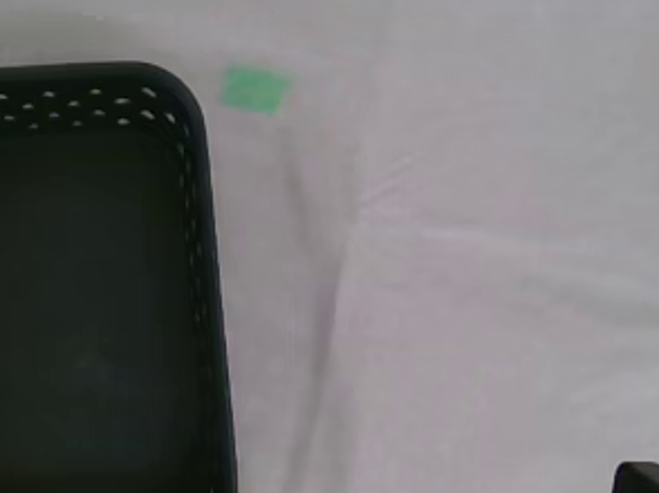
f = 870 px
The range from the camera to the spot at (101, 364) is 14.2 inches.
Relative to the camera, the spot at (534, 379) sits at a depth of 15.7 inches.
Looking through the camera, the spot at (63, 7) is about 15.2 inches away.
